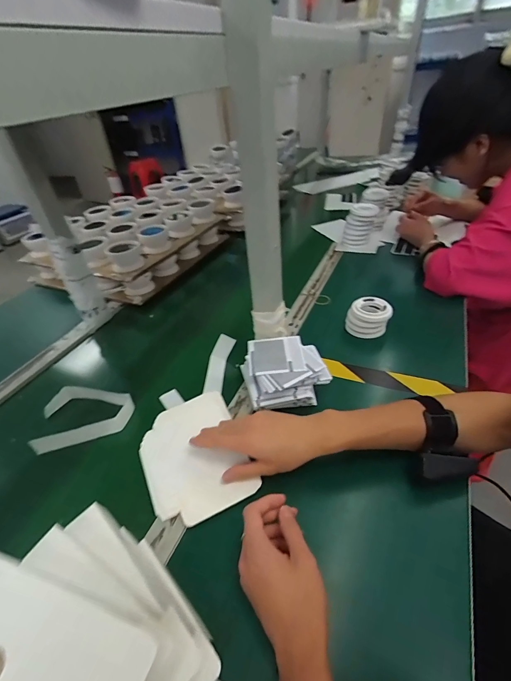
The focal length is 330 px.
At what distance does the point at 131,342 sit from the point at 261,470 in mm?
585

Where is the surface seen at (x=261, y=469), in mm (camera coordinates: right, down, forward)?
(8, 160, 396)

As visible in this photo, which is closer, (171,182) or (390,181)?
(390,181)

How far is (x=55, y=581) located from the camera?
0.224 meters

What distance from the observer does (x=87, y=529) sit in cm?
29.2

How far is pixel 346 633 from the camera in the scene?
37.7cm

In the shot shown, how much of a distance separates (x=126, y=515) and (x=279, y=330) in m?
0.350

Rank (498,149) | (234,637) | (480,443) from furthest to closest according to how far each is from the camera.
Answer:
(498,149) > (480,443) > (234,637)

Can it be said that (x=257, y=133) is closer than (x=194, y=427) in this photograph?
Yes

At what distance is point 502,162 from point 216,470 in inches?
33.56

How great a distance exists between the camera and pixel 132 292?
33.25 inches

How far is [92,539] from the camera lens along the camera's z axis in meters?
0.286

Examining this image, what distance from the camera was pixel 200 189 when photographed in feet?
3.992

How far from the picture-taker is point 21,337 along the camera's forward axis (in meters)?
1.225

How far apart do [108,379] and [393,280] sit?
0.772 metres

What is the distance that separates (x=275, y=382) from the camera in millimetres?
479

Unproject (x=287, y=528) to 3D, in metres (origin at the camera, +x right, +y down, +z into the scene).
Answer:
(0.033, 0.196, 0.329)

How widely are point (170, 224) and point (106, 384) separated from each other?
0.477m

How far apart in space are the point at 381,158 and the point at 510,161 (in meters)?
1.084

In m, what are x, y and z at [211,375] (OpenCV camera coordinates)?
(-0.080, 0.066, 0.600)

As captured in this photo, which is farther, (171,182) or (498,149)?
(171,182)

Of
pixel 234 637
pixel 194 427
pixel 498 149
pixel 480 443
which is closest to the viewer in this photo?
pixel 234 637

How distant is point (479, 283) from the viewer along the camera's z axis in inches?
27.56
